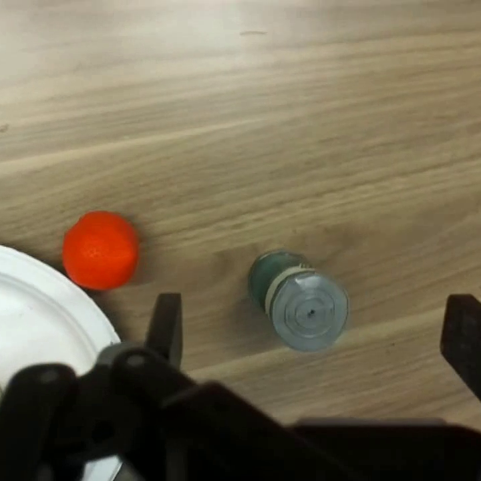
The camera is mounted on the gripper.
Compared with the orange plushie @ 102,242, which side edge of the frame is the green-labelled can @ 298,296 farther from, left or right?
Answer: left
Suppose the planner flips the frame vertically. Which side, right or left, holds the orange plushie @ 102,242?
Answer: left
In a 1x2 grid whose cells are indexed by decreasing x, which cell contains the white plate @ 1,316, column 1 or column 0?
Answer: column 1
